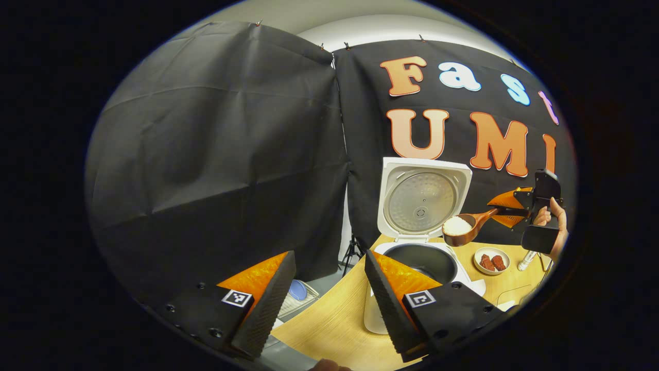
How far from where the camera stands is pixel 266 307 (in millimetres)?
66

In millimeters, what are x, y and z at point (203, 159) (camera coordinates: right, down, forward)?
(-357, -90, 362)

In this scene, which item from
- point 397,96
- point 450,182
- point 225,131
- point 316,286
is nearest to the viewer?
point 450,182

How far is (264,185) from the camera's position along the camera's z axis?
55.6 centimetres

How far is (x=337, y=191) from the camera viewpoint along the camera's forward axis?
39.97 inches

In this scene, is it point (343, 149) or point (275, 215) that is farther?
point (343, 149)

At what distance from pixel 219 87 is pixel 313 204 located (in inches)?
28.54

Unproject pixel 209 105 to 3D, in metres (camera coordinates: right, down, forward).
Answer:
(-0.367, -0.285, 0.343)

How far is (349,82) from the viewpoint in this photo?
2.864 ft

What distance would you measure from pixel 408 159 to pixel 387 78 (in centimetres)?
77.4

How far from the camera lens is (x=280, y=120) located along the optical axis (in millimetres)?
580

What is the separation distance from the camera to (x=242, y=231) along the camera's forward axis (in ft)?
1.60

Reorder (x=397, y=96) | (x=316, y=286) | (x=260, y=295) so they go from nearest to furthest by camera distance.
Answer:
(x=260, y=295) → (x=397, y=96) → (x=316, y=286)

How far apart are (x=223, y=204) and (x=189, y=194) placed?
11.6 centimetres

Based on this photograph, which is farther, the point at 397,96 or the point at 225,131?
the point at 397,96

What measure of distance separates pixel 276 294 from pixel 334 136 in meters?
0.94

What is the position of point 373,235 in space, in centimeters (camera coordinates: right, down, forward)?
(30.8, 37.9, 109.2)

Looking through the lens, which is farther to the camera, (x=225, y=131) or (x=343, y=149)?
(x=343, y=149)

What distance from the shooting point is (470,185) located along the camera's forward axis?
1.872 ft

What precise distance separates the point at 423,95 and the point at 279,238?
1.05 m

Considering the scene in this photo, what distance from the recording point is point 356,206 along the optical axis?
110.2cm

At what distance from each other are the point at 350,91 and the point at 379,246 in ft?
3.30

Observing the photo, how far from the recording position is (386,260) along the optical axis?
12.1 cm
